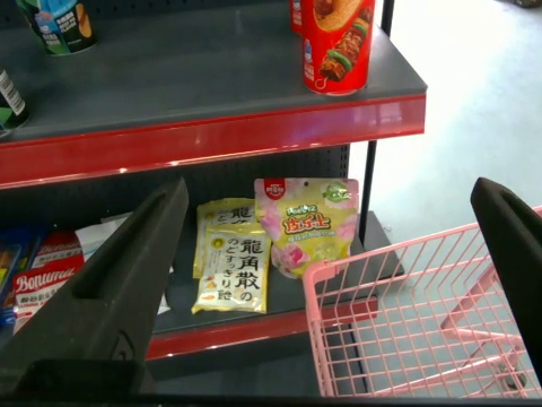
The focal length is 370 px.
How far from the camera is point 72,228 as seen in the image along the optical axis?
856mm

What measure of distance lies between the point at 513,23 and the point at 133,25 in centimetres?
300.5

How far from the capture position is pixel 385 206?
1.567 m

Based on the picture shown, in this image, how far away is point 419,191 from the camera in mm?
1598

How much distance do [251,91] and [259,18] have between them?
0.214 m

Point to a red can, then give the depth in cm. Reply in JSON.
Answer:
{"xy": [337, 45], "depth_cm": 32.2}

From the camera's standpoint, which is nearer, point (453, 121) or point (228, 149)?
point (228, 149)

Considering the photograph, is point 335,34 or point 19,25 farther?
point 19,25

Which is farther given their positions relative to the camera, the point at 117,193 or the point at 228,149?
the point at 117,193

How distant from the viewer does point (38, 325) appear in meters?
0.079

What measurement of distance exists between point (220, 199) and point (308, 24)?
560 mm

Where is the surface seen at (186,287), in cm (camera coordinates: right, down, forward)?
(-15.6, 15.9, 71.1)

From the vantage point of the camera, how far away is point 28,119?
371 mm

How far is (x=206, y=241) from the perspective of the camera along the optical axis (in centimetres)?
75.1

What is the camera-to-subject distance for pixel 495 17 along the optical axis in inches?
103.08

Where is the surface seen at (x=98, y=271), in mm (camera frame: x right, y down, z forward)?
(-41, 17, 93)

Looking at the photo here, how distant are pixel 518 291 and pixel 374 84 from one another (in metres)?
0.305

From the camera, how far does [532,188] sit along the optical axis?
5.064 ft

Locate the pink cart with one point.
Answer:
(448, 305)
